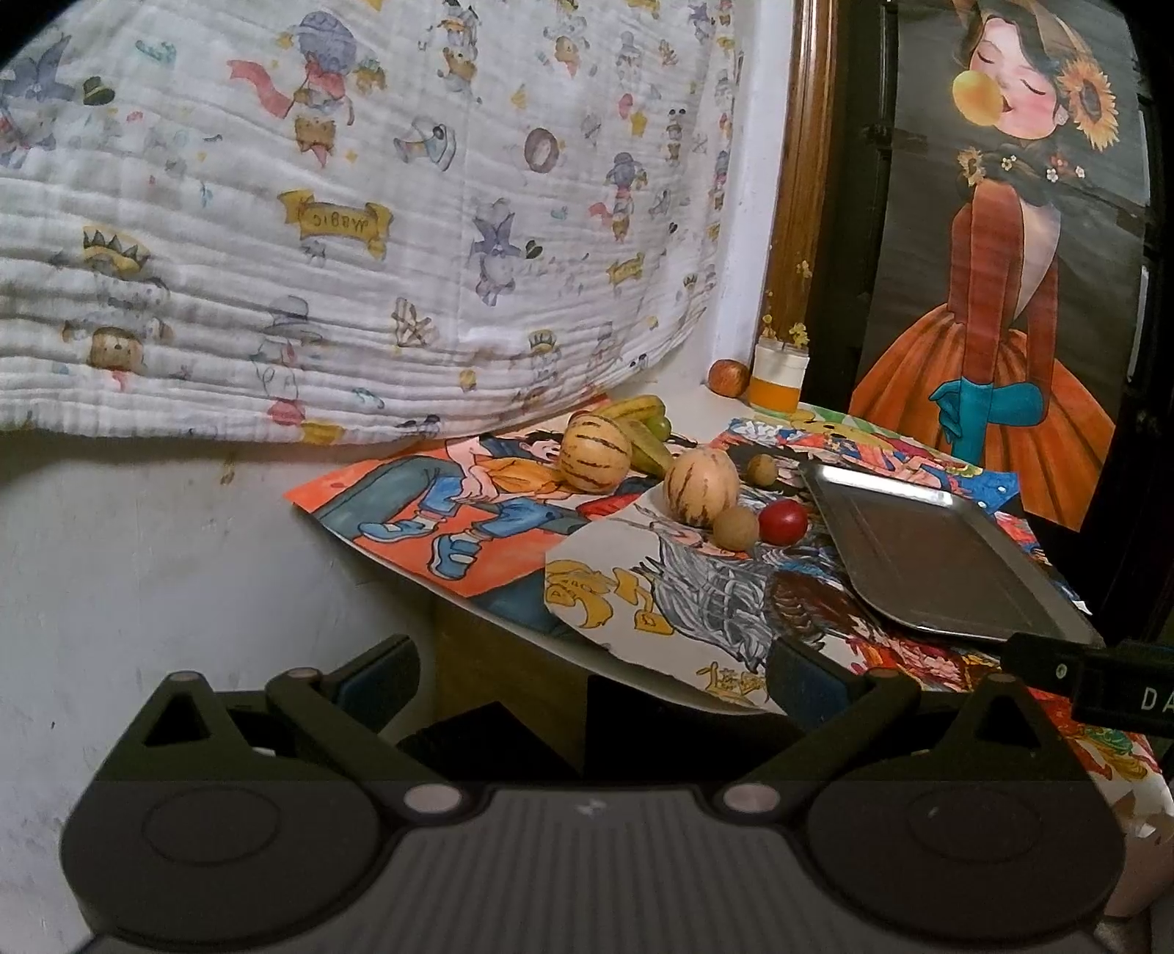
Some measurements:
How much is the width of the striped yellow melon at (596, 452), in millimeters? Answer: roughly 48 mm
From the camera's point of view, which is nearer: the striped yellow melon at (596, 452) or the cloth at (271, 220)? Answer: the cloth
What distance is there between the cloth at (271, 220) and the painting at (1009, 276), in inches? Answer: roughly 45.3 in
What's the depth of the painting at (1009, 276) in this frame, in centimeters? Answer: roughly 74.9 cm
